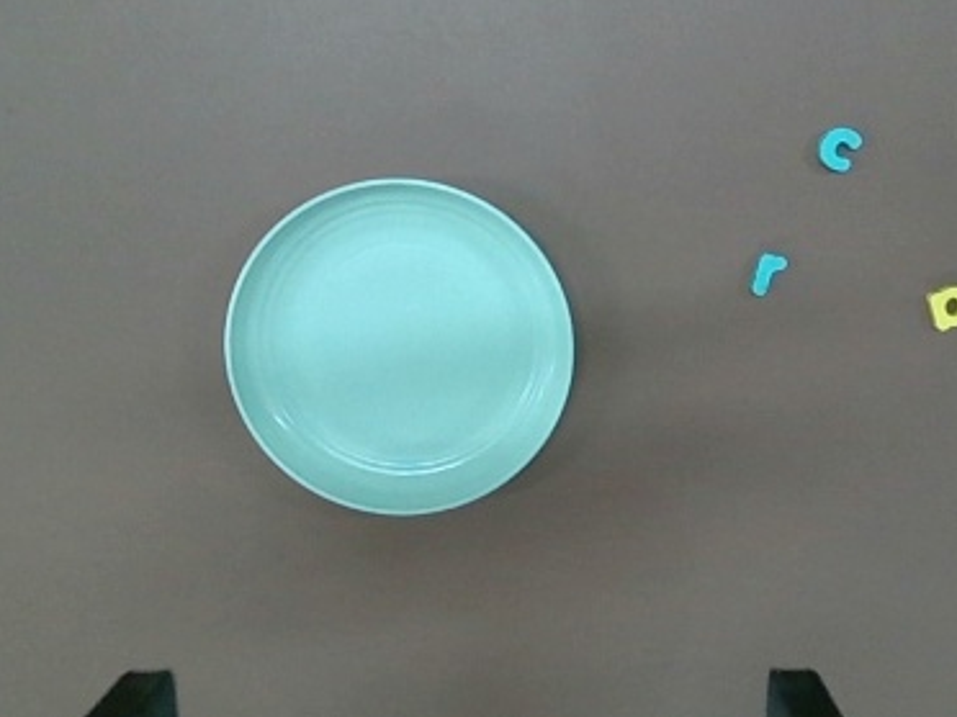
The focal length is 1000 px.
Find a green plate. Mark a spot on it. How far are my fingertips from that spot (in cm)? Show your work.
Where the fingertips would meet: at (475, 691), depth ≈ 16.4 cm
Green plate: at (400, 348), depth ≈ 58.8 cm
Ahead = object depth − fingertip depth = 58.8 − 16.4 = 42.4 cm
Right of the fingertips ≈ -7.1 cm
Down from the fingertips ≈ -4.2 cm
Straight-line distance = √(ahead² + right² + down²) = √(42.4² + (-7.1)² + (-4.2)²) = 43.2 cm
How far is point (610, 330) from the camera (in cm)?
59.7
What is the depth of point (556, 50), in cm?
56.3
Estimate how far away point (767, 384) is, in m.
0.608
